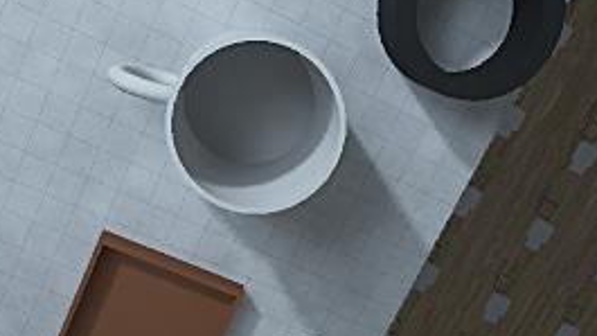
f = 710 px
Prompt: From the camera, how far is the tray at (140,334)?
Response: Around 48.8 centimeters.

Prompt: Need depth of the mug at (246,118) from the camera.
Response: Looks like 46.3 centimeters.

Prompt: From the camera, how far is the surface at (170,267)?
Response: Maybe 46.5 centimeters.

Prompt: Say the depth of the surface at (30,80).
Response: Around 44.8 centimeters.

